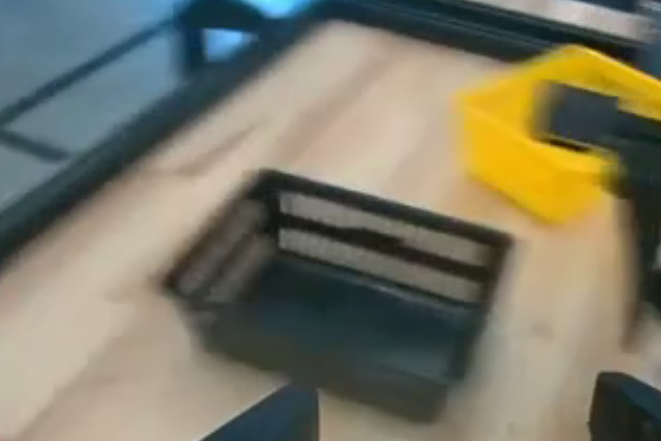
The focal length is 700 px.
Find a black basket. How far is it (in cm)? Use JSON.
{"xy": [332, 283], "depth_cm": 40.9}
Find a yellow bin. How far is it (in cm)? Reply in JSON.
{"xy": [555, 178], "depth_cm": 43.8}
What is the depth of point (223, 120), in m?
0.538
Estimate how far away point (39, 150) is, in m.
1.957
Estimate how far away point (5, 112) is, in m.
2.096
